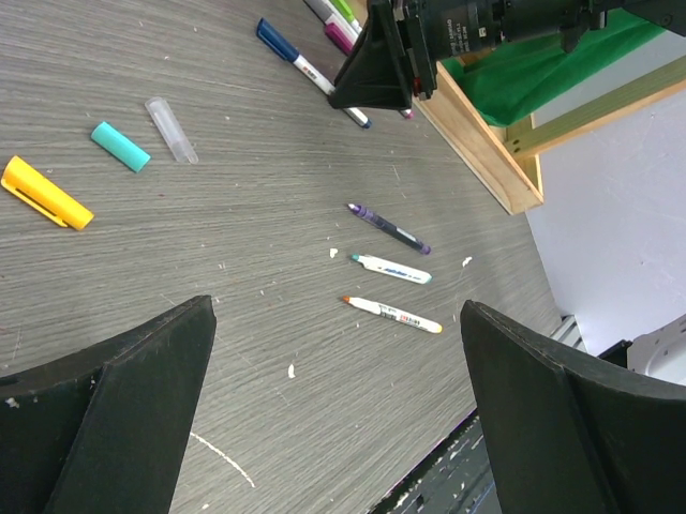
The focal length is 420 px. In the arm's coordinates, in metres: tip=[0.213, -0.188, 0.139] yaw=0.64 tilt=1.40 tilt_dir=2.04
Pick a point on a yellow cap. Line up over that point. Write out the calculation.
Yellow cap: at (23, 181)
Where the gripper would land: (174, 358)
Offset right in the image ≈ -0.092 m
Offset up in the image ≈ 0.065 m
Image right, in the arm's axes = (cos(yaw), sin(yaw)) = (cos(0.64), sin(0.64)) = (0.802, 0.597)
Image up, in the arm's axes = (-sin(yaw), cos(yaw)) = (-0.597, 0.802)
Move = offset right × image right + offset up × image up = -0.092 × (0.802, 0.597) + 0.065 × (-0.597, 0.802) = (-0.113, -0.003) m
New position = tip + move = (0.213, -0.188) + (-0.113, -0.003) = (0.100, -0.191) m
Distance to move = √((-0.113)² + (-0.003)²) = 0.113 m
Lined up before the move (within 0.02 m)? 0.113 ≥ 0.02, so no
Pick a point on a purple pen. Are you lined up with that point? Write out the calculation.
Purple pen: at (360, 211)
Where the gripper would land: (174, 358)
Offset right in the image ≈ 0.142 m
Offset up in the image ≈ 0.154 m
Image right, in the arm's axes = (cos(yaw), sin(yaw)) = (cos(0.64), sin(0.64)) = (0.802, 0.597)
Image up, in the arm's axes = (-sin(yaw), cos(yaw)) = (-0.597, 0.802)
Move = offset right × image right + offset up × image up = 0.142 × (0.802, 0.597) + 0.154 × (-0.597, 0.802) = (0.022, 0.208) m
New position = tip + move = (0.213, -0.188) + (0.022, 0.208) = (0.235, 0.020) m
Distance to move = √(0.022² + 0.208²) = 0.209 m
Lined up (within 0.02 m)? 0.209 ≥ 0.02, so no
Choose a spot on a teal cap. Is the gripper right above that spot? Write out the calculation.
Teal cap: at (105, 134)
Where the gripper would land: (174, 358)
Offset right in the image ≈ -0.067 m
Offset up in the image ≈ 0.110 m
Image right, in the arm's axes = (cos(yaw), sin(yaw)) = (cos(0.64), sin(0.64)) = (0.802, 0.597)
Image up, in the arm's axes = (-sin(yaw), cos(yaw)) = (-0.597, 0.802)
Move = offset right × image right + offset up × image up = -0.067 × (0.802, 0.597) + 0.110 × (-0.597, 0.802) = (-0.119, 0.048) m
New position = tip + move = (0.213, -0.188) + (-0.119, 0.048) = (0.094, -0.140) m
Distance to move = √((-0.119)² + 0.048²) = 0.128 m
Lined up (within 0.02 m)? 0.128 ≥ 0.02, so no
